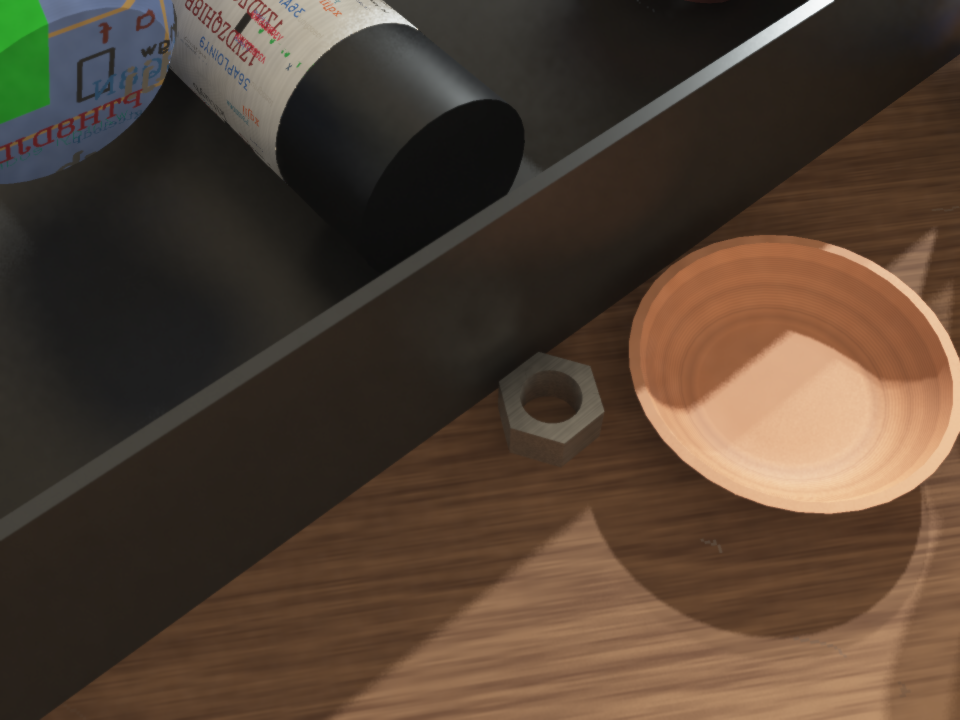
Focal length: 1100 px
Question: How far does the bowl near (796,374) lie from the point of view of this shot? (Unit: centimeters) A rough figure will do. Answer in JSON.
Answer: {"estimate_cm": 31}

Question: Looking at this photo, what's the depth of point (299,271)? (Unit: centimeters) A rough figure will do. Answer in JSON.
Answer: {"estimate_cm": 33}

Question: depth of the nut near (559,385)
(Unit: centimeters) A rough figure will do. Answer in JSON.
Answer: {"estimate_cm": 31}

